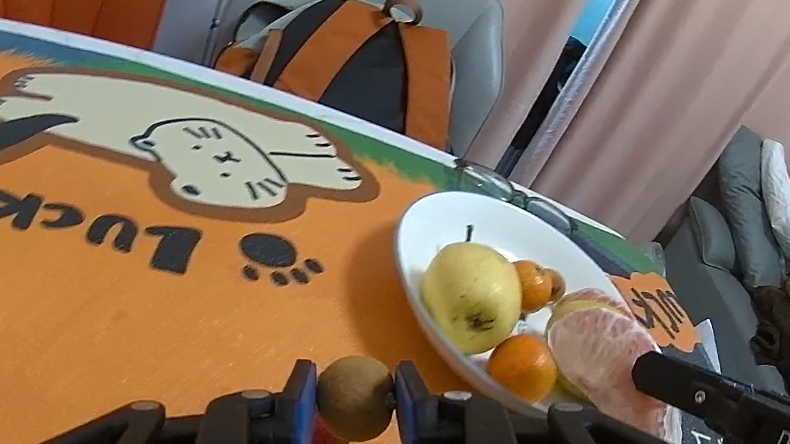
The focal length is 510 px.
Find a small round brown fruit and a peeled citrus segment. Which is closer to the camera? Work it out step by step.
Small round brown fruit: at (352, 386), depth ≈ 13.7 cm
Peeled citrus segment: at (595, 343), depth ≈ 22.0 cm
Comparison: 13.7 < 22.0
Closer: small round brown fruit
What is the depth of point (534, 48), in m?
1.473
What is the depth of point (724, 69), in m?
1.429
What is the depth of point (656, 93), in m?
1.510
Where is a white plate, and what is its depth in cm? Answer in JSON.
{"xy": [436, 220], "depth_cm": 35.4}
